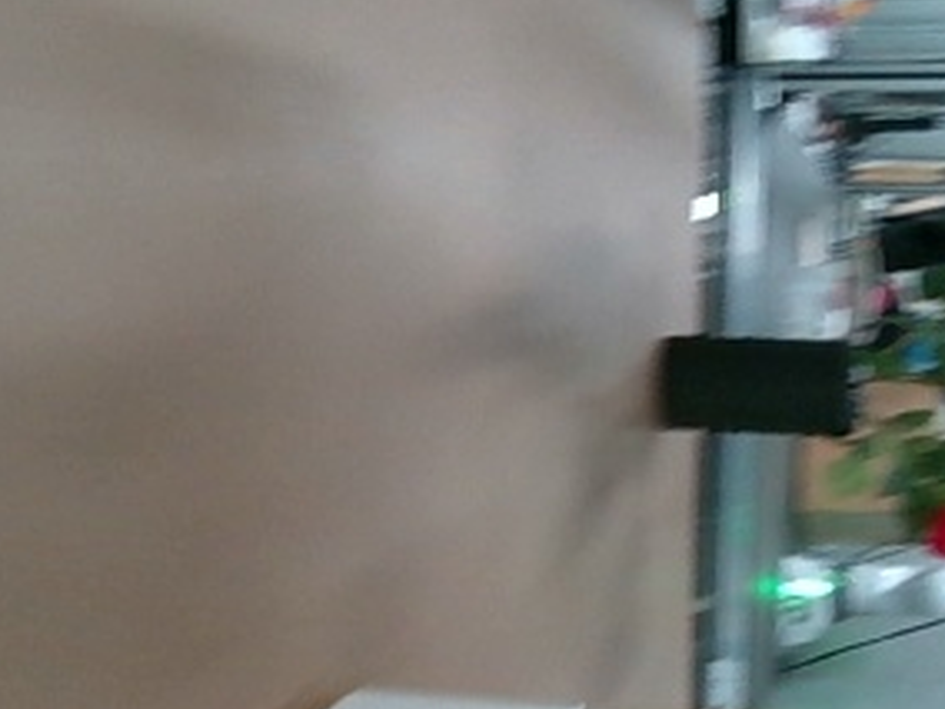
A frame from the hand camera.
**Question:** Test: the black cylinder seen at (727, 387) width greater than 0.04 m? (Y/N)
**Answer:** Y

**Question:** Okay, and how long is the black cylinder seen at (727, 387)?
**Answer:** 0.18 m

